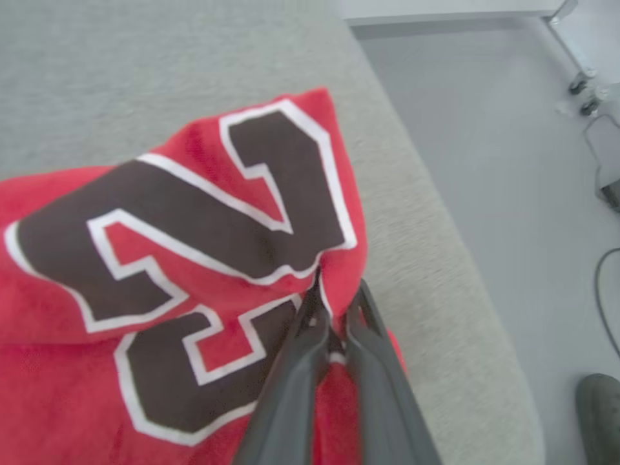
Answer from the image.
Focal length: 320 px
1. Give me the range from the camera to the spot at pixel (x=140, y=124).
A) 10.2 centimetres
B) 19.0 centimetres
B
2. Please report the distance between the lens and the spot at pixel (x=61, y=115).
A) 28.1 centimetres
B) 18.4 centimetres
B
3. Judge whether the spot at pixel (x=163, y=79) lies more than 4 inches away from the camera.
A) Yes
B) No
A
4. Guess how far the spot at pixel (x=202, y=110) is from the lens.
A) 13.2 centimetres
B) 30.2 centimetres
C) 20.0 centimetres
C
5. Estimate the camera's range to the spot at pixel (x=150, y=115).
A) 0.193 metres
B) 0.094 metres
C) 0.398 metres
A
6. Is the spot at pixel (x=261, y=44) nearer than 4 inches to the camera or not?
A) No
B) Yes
A
